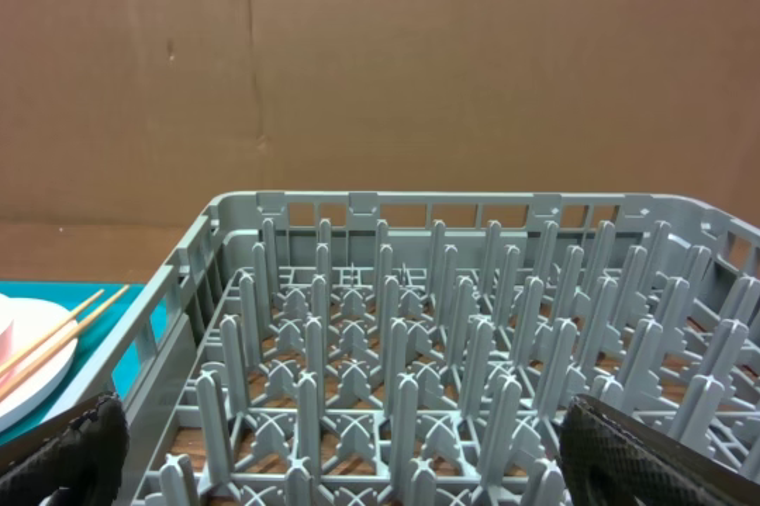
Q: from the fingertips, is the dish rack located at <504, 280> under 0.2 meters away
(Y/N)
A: N.
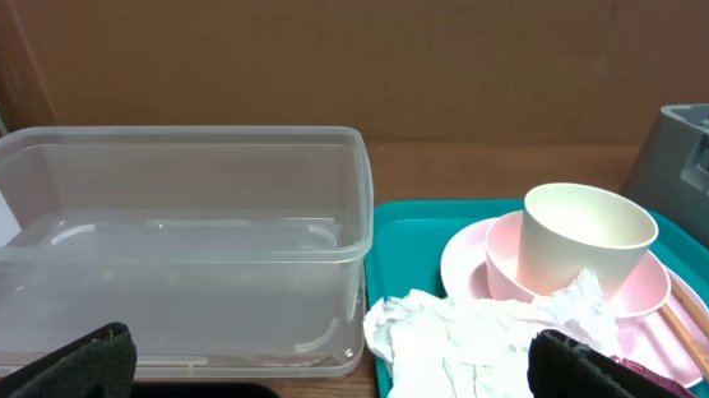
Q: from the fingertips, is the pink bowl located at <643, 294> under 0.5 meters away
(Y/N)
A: Y.
